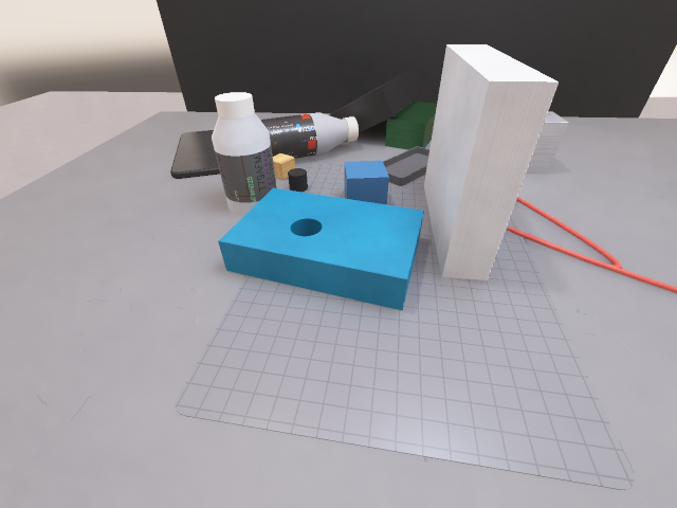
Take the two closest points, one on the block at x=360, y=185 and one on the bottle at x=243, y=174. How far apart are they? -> 7cm
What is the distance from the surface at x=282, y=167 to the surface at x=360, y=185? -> 11cm
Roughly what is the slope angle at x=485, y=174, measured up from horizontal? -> 90 degrees
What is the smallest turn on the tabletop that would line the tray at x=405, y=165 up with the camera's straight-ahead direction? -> 47 degrees
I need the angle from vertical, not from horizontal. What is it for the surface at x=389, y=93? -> 29 degrees
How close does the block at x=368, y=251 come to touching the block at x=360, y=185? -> 2cm
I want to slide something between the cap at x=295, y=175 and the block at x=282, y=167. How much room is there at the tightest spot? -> 2cm
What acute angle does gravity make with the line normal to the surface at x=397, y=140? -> 90 degrees
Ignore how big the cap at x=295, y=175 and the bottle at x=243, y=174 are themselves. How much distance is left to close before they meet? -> 2cm
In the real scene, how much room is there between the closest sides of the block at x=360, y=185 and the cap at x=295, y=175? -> 4cm
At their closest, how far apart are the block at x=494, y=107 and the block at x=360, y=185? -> 4cm
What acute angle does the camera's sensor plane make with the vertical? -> 38 degrees
